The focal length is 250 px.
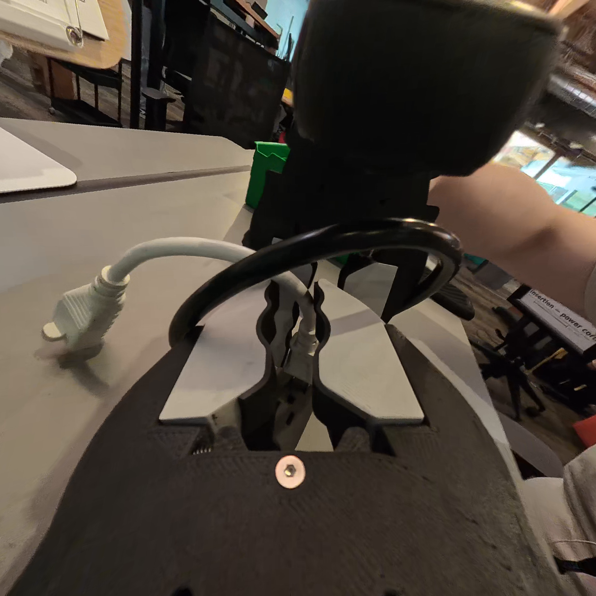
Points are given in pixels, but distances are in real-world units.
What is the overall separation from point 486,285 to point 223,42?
14.244 feet

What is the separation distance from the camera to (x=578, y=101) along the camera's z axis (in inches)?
156.18

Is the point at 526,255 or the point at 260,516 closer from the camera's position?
the point at 260,516

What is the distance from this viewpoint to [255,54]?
4.187 feet

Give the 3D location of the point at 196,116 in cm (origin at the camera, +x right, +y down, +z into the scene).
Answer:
(-55.1, -98.7, 136.0)

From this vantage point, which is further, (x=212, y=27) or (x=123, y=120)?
(x=123, y=120)

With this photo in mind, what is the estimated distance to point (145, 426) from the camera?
6.2 cm

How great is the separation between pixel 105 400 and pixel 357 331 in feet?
0.54

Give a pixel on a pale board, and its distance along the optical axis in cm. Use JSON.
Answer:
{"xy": [29, 167], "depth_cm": 27.5}

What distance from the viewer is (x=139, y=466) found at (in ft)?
0.18

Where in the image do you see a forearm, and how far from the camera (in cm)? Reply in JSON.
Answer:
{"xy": [499, 232], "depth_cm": 24.1}

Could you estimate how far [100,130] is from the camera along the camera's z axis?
42.6cm

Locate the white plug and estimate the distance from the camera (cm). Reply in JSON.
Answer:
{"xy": [301, 351], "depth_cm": 16.3}

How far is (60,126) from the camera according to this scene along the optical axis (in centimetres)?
37.9

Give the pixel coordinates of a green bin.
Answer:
[267, 167]

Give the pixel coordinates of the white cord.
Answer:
(180,246)

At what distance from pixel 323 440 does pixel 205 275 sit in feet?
0.66

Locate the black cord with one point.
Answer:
(322, 245)

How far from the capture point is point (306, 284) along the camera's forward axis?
0.15 m

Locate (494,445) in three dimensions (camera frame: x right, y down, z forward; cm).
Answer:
(4.6, 3.4, 5.8)

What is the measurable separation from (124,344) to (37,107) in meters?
2.87

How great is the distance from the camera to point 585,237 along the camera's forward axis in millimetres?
232

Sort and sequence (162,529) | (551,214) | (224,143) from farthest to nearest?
(224,143), (551,214), (162,529)
